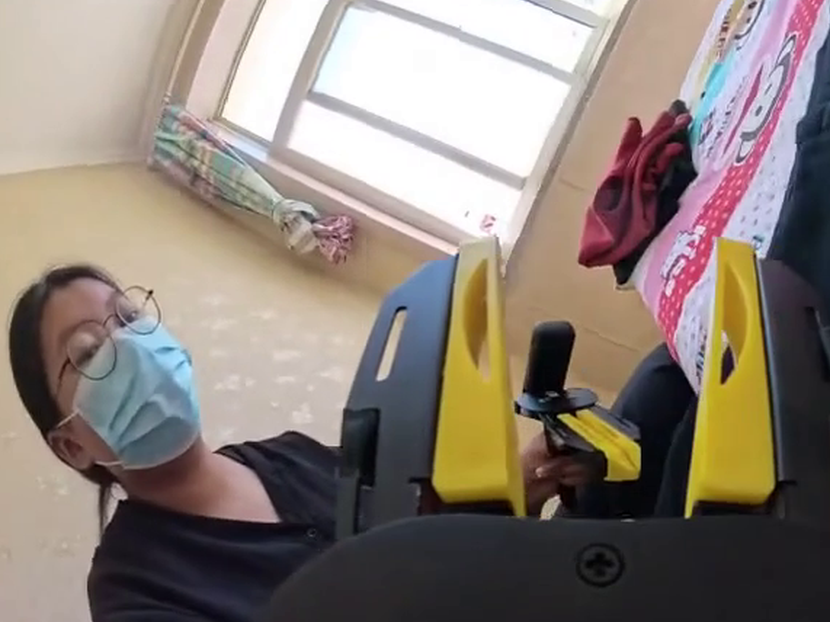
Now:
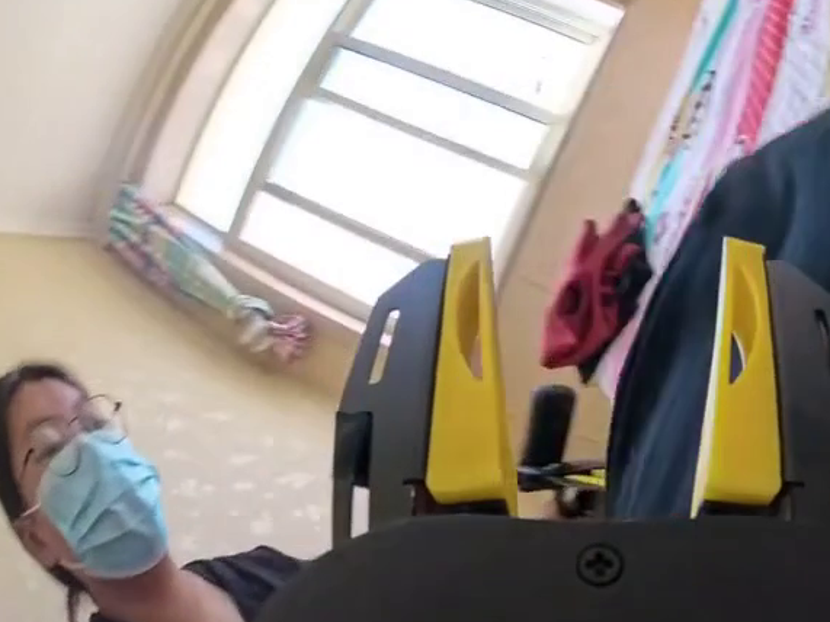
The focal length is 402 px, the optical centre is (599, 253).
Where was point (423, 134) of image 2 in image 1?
[467, 37]
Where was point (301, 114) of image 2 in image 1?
[343, 22]
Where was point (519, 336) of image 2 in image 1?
[557, 238]
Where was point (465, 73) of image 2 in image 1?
out of view
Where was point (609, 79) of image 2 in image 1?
out of view
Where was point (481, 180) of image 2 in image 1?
[526, 83]
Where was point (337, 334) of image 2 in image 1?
[382, 234]
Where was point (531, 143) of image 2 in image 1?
[576, 45]
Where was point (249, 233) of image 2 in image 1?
[295, 141]
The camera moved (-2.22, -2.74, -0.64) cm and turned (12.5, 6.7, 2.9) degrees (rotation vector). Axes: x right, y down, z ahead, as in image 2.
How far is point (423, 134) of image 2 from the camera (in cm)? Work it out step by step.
In image 1: (467, 37)
Lens distortion: too large to triangulate
Depth by eye ≈ 164.8 cm
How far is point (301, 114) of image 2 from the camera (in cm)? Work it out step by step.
In image 1: (343, 22)
Lens distortion: too large to triangulate
Depth by eye ≈ 160.6 cm
